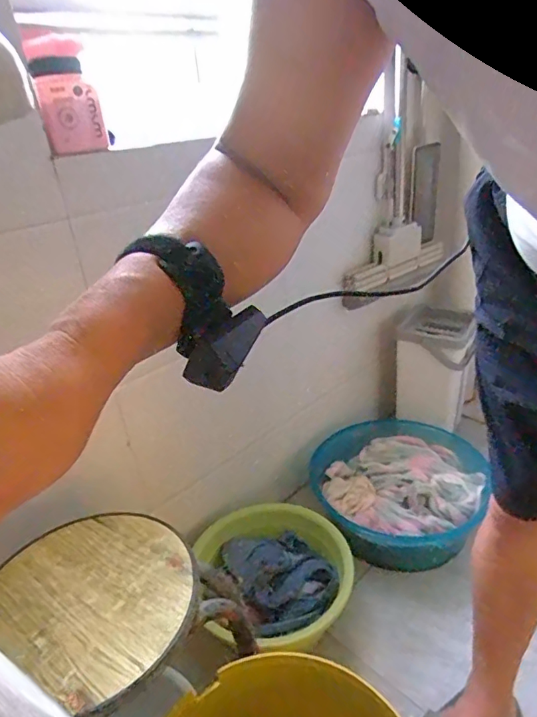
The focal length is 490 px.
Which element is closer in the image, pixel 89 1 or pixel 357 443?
pixel 89 1

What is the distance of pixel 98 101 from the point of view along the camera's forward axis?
712 mm

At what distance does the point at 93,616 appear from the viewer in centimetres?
58.1

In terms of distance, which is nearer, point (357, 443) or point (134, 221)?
point (134, 221)

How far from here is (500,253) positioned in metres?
0.53

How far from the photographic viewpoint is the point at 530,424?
0.57 meters

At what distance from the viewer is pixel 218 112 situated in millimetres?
984

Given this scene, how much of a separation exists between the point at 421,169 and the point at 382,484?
2.710 ft

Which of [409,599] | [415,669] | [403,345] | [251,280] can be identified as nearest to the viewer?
[251,280]

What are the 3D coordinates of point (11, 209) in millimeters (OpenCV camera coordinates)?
(-338, -195, 642)

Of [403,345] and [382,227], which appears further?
[403,345]

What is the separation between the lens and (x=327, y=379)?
1292 mm

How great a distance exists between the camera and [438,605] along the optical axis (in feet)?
3.35

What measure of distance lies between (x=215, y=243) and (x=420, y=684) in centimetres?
90.8

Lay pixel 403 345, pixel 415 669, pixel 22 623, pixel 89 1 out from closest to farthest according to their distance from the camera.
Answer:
pixel 22 623
pixel 89 1
pixel 415 669
pixel 403 345

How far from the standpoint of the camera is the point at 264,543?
3.479ft

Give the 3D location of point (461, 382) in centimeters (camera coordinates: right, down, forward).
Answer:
(55.0, 6.7, 139.1)

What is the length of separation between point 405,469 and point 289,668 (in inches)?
24.94

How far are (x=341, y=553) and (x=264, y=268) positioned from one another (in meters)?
0.81

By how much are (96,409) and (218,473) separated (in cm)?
89.8

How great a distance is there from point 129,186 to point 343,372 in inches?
29.35

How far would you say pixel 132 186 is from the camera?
0.79 meters

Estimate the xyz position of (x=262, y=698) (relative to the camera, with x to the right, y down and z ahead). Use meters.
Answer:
(-0.008, 0.452, 0.650)
